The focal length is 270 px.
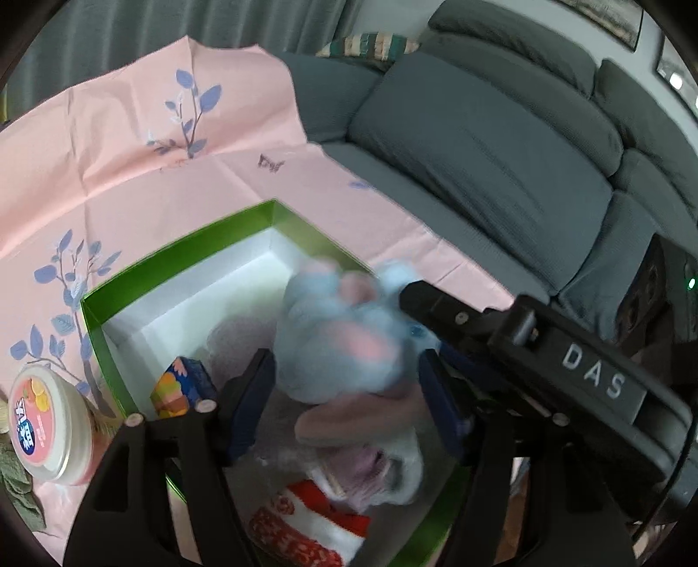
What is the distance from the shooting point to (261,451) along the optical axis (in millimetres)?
153

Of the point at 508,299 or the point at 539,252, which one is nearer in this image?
the point at 508,299

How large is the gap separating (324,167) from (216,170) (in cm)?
20.7

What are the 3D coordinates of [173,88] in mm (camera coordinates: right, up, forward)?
(-303, 338, 287)

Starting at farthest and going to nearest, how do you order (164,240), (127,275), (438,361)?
(164,240)
(127,275)
(438,361)

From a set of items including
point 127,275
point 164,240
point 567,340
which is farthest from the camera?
point 164,240

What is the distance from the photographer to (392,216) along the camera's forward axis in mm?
437

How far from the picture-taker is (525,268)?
0.501 metres

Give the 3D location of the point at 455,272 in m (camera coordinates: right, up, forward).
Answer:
(0.161, 0.020, 0.385)

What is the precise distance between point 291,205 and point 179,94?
0.997 ft

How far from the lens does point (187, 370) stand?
0.138 meters

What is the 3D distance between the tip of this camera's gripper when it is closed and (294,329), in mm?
32

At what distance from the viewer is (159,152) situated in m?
0.333

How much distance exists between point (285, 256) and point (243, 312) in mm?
75

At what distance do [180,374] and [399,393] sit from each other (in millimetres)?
128

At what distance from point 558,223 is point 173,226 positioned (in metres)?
0.692

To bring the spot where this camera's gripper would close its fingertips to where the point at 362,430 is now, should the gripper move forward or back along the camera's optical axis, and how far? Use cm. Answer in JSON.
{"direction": "back", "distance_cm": 2.2}

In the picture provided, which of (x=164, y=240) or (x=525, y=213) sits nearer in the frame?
(x=164, y=240)

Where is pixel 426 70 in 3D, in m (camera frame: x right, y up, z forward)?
(0.201, 0.561, 0.507)

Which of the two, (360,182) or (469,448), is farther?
(360,182)

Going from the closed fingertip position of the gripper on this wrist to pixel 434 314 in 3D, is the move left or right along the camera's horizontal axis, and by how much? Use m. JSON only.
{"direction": "right", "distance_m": 0.035}

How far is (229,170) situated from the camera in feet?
1.238

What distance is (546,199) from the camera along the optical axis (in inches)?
17.25

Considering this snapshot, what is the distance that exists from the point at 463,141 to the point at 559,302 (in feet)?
1.473

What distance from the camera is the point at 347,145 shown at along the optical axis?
24.71 inches

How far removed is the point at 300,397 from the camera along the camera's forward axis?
0.127 m

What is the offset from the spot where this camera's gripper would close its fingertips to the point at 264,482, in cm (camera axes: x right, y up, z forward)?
(-5.9, -10.2, 1.2)
